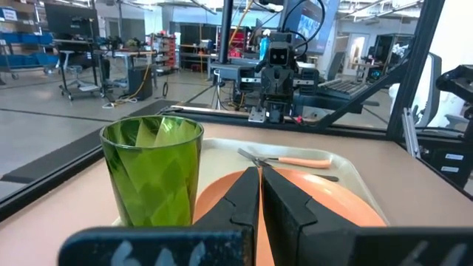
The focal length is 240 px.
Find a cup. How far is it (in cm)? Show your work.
Location: (150, 179)
Opposite edges: (109, 170), (198, 170)
Span in pixels = 198 - 109 = 89 px
Actual span: about 8.2 cm
Distance = focal length * actual span / span in pixels = 240 * 8.2 / 89 = 22.1 cm
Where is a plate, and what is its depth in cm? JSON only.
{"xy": [327, 192], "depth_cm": 41.3}
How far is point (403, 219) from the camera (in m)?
0.426
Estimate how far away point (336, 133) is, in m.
0.840
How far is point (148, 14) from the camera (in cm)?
556.7
